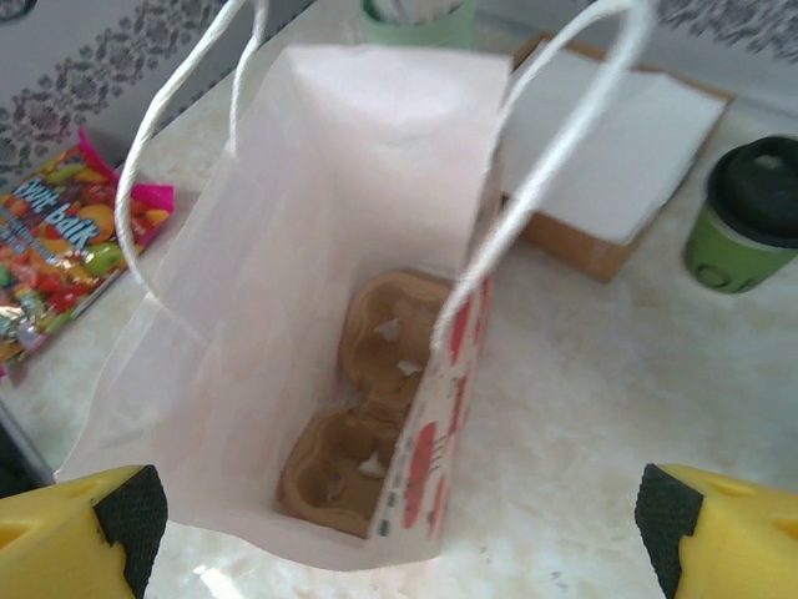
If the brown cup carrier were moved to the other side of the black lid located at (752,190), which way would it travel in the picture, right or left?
Right.

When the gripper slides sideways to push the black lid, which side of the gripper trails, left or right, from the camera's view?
Left.

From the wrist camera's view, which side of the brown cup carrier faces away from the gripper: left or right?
Left.

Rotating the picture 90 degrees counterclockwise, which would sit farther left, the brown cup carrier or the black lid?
The black lid.

